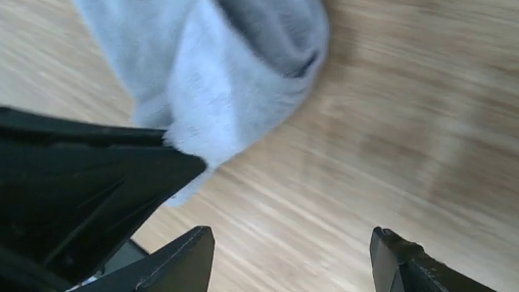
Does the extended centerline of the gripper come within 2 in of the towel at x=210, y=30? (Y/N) N
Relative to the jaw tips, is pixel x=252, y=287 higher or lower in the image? Lower.
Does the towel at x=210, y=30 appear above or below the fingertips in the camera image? Above.
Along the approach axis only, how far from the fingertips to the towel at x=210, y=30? 50 mm.
